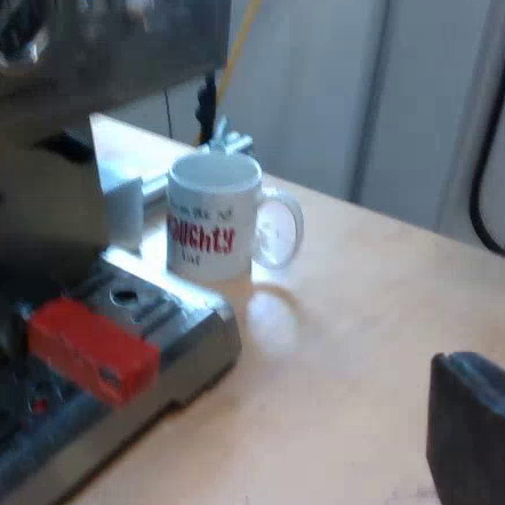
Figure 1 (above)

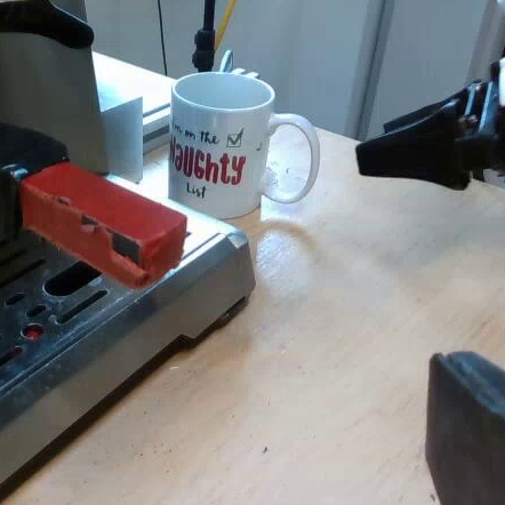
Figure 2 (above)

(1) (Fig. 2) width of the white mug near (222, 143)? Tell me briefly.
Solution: Just about 4.6 inches.
